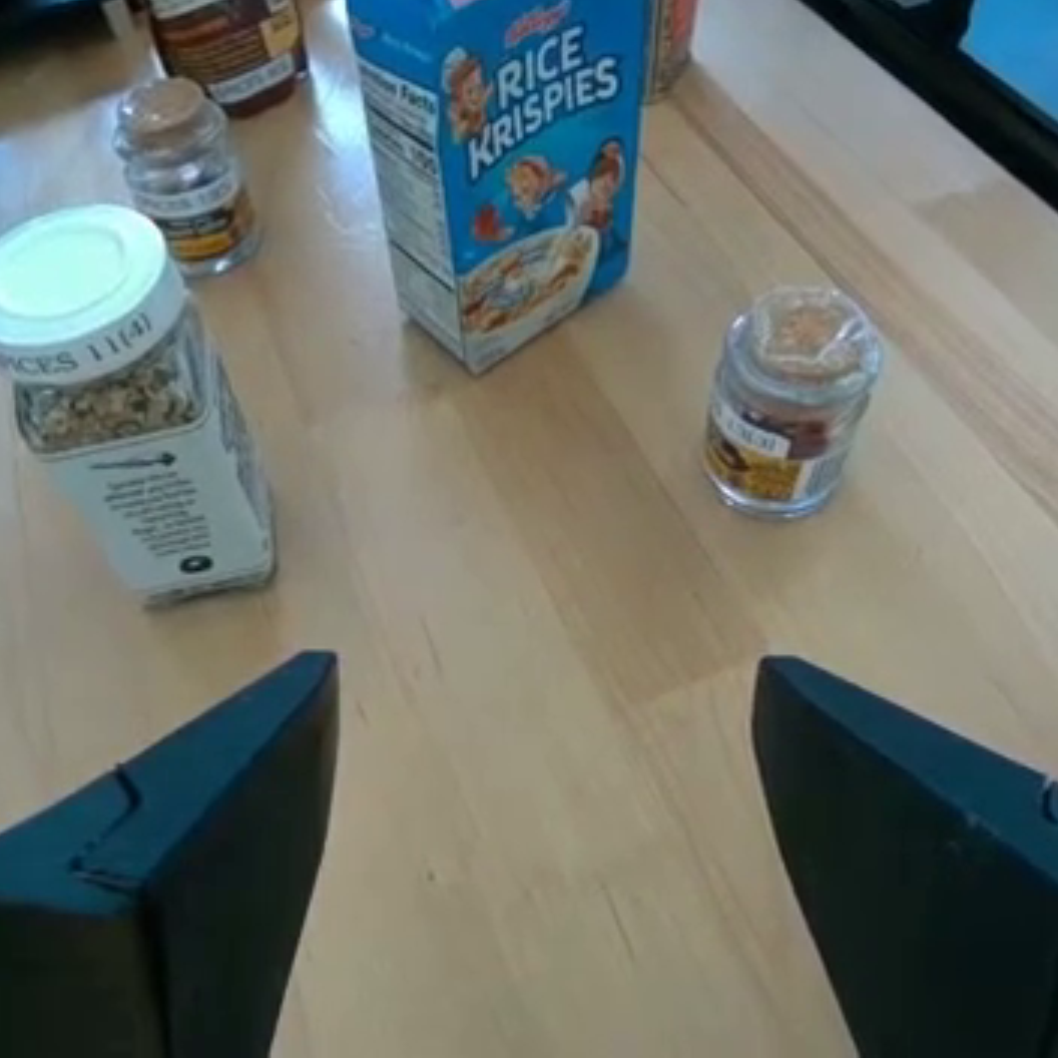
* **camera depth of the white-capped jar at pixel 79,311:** 199mm
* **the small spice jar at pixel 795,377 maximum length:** 65mm
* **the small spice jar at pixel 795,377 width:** 39mm
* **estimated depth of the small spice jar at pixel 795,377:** 245mm
